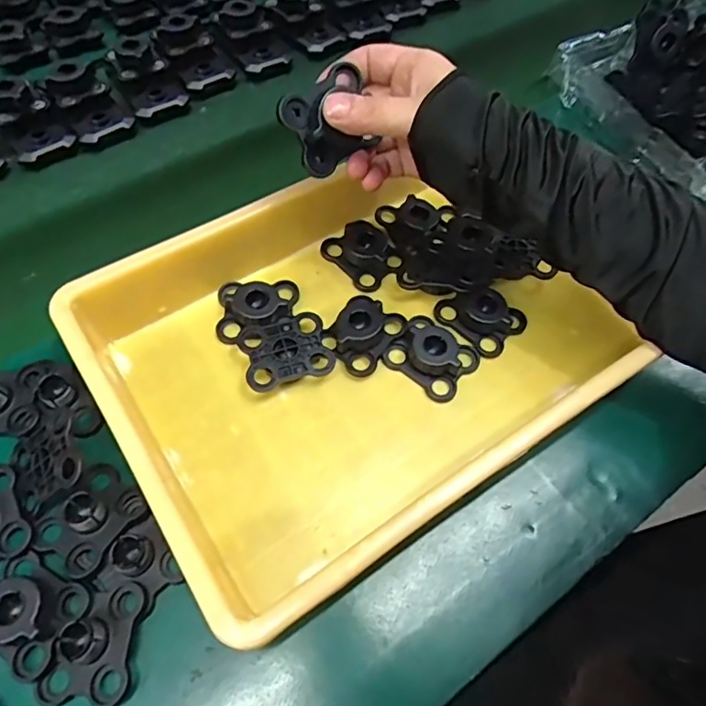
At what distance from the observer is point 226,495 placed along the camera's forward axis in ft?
1.156

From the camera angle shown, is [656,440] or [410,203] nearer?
[656,440]

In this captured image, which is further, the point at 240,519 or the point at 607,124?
the point at 607,124

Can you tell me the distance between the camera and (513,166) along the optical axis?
0.316 m

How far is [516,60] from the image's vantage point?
0.658 metres

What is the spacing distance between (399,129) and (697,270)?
7.34 inches

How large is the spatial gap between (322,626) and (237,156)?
1.181 ft

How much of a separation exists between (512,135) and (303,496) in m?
0.249

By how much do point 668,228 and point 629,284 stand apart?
0.037 metres

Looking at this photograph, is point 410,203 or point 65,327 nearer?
point 65,327

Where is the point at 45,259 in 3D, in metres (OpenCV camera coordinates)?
(-0.245, -0.075, 0.443)

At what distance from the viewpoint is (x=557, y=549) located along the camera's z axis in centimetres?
34.9

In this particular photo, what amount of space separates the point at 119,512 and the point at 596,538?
0.298 metres

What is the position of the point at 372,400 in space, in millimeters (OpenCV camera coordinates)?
(14, 33, 388)

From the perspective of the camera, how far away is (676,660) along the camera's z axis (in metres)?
0.209

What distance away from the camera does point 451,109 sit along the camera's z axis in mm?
310

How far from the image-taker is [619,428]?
0.398 m

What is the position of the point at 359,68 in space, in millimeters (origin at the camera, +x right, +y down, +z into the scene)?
(4, -177, 345)

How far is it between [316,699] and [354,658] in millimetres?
29

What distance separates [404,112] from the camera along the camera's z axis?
0.311m

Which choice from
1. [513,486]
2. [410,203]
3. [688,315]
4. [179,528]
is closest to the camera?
[179,528]

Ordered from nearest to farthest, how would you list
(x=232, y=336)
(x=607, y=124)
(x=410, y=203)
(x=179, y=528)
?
(x=179, y=528)
(x=232, y=336)
(x=410, y=203)
(x=607, y=124)

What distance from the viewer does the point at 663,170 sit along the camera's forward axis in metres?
0.507
